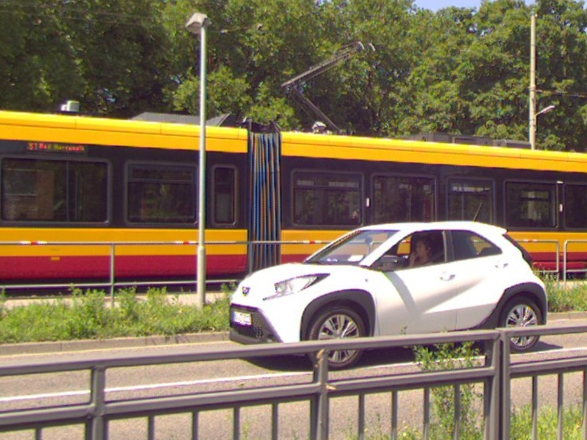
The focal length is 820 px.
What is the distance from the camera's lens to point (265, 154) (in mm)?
18332

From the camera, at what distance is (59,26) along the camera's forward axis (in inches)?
2176

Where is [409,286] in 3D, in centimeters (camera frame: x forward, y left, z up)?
(883, -127, -69)

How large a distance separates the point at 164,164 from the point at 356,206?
15.0ft

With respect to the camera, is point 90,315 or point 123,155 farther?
point 123,155

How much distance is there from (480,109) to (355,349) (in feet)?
132

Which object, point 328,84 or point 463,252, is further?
point 328,84

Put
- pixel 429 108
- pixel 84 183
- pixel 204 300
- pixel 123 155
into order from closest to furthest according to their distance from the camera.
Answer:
pixel 204 300, pixel 123 155, pixel 84 183, pixel 429 108

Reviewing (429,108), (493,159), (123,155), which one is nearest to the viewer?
(123,155)

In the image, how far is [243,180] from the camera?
18042 mm

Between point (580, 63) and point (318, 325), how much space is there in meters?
49.7

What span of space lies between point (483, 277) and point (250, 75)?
62.6 metres

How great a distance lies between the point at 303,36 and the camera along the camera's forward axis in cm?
6060

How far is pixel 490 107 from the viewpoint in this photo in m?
47.9

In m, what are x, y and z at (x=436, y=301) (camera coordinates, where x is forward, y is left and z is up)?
(8.99, -1.59, -0.87)

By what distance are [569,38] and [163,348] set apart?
141 feet

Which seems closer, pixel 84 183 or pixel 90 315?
pixel 90 315

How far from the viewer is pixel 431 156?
65.1ft

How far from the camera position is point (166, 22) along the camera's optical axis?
57.9 meters

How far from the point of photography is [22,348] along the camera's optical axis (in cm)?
966

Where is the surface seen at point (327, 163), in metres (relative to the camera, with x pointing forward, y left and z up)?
(18.78, -0.81, 1.25)

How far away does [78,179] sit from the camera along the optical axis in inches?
749

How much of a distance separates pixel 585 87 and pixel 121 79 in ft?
101
